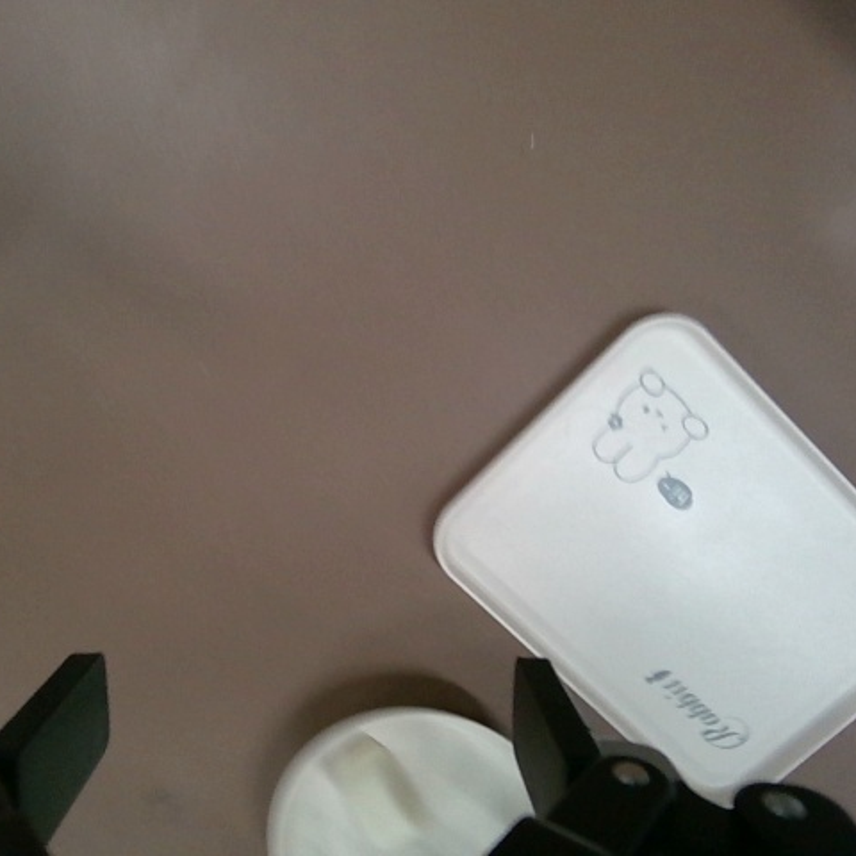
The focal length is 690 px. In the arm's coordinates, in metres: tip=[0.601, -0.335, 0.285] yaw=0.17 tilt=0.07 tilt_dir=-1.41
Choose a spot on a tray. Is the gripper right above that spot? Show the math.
Tray: at (740, 571)
Going straight down, the gripper lands at: (338, 459)
Offset right in the picture ≈ 0.270 m
Offset up in the picture ≈ -0.081 m
Picture right, in the arm's axes = (cos(yaw), sin(yaw)) = (cos(0.17), sin(0.17)) = (0.986, 0.169)
Picture up, in the arm's axes = (-sin(yaw), cos(yaw)) = (-0.169, 0.986)
Move = offset right * picture right + offset up * picture up = 0.270 * (0.986, 0.169) + (-0.081) * (-0.169, 0.986) = (0.280, -0.034) m
New position = tip + move = (0.601, -0.335) + (0.280, -0.034) = (0.881, -0.369) m
Length of the move = sqrt(0.280^2 + (-0.034)^2) = 0.282 m
Lined up (within 0.02 m)? 0.282 >= 0.02, so no
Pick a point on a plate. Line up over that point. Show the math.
Plate: at (473, 808)
Going straight down, the gripper lands at: (338, 459)
Offset right in the picture ≈ 0.092 m
Offset up in the picture ≈ -0.257 m
Picture right, in the arm's axes = (cos(yaw), sin(yaw)) = (cos(0.17), sin(0.17)) = (0.986, 0.169)
Picture up, in the arm's axes = (-sin(yaw), cos(yaw)) = (-0.169, 0.986)
Move = offset right * picture right + offset up * picture up = 0.092 * (0.986, 0.169) + (-0.257) * (-0.169, 0.986) = (0.134, -0.238) m
New position = tip + move = (0.601, -0.335) + (0.134, -0.238) = (0.735, -0.573) m
Length of the move = sqrt(0.134^2 + (-0.238)^2) = 0.273 m
Lined up already (within 0.02 m)? 0.273 >= 0.02, so no
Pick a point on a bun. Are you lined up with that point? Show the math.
Bun: at (370, 781)
Going straight down, the gripper lands at: (338, 459)
Offset right in the picture ≈ 0.018 m
Offset up in the picture ≈ -0.233 m
Picture right, in the arm's axes = (cos(yaw), sin(yaw)) = (cos(0.17), sin(0.17)) = (0.986, 0.169)
Picture up, in the arm's axes = (-sin(yaw), cos(yaw)) = (-0.169, 0.986)
Move = offset right * picture right + offset up * picture up = 0.018 * (0.986, 0.169) + (-0.233) * (-0.169, 0.986) = (0.057, -0.227) m
New position = tip + move = (0.601, -0.335) + (0.057, -0.227) = (0.658, -0.562) m
Length of the move = sqrt(0.057^2 + (-0.227)^2) = 0.234 m
Lined up (within 0.02 m)? 0.234 >= 0.02, so no
